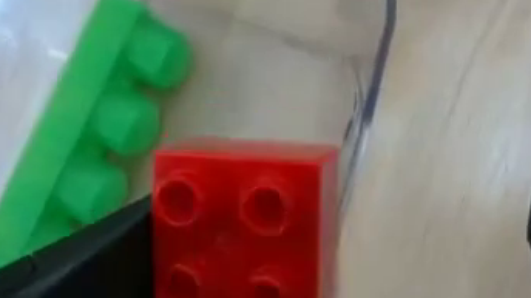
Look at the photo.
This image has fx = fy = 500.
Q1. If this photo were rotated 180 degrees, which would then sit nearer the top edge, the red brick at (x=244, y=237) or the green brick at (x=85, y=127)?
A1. the red brick

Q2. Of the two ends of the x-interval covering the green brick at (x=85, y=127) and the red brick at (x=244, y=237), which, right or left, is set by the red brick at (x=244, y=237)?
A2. right

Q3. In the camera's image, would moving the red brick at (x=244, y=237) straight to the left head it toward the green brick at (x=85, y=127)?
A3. yes

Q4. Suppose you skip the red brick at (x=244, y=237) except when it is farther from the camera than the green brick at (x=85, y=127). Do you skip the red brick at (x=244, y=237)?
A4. yes

